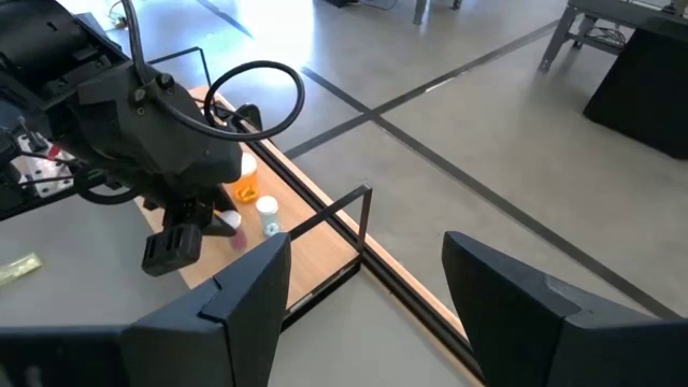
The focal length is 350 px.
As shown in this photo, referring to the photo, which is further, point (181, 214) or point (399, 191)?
point (399, 191)

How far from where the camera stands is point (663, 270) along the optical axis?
1473mm

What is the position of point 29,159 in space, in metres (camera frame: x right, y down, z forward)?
(-0.535, -0.060, 0.593)

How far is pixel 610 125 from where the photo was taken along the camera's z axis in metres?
2.099

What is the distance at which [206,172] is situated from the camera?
0.317 meters

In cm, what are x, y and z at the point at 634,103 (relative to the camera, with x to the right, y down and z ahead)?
(163.7, -50.9, 194.5)

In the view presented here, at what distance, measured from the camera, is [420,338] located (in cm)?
44.1

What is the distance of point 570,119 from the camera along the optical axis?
2.192 meters

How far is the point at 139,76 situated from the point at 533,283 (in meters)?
0.251

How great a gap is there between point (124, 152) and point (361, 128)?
188.8cm

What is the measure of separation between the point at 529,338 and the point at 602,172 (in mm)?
2265

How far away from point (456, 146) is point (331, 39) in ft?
4.964

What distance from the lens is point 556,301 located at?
0.066 m

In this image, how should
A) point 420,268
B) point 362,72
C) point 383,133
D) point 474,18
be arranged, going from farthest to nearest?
point 474,18 > point 362,72 > point 383,133 > point 420,268

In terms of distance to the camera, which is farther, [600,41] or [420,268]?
[600,41]

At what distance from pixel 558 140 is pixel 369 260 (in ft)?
6.654

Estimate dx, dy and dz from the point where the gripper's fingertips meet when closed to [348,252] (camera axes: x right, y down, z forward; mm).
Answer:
(-2, 58, 362)

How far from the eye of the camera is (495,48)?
282.0 cm

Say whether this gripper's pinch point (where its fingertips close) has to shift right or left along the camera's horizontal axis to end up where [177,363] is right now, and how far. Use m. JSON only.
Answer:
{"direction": "left", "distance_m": 0.030}

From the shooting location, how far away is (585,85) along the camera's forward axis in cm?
246.6

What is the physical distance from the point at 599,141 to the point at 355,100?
4.866ft

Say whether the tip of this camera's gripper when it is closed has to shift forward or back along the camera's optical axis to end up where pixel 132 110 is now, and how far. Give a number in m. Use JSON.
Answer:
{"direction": "forward", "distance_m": 0.114}

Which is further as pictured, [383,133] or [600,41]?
[600,41]

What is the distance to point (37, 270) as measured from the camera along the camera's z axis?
1.606 ft

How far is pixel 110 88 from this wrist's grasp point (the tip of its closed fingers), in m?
0.207

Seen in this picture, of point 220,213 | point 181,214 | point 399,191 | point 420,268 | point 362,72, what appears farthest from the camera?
point 362,72

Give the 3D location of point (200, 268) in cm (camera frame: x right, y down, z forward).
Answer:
(-18.3, 9.5, 45.0)
